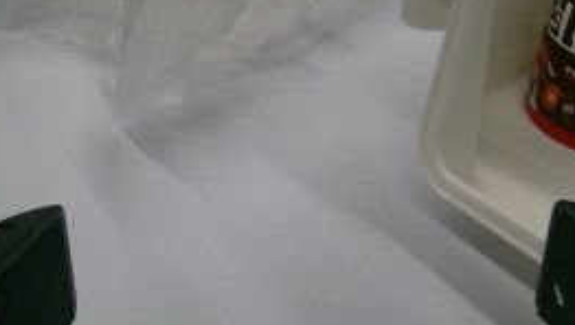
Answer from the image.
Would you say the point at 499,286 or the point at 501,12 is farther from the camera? The point at 501,12
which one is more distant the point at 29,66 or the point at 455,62 The point at 29,66
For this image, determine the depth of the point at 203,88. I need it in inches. 9.6 inches
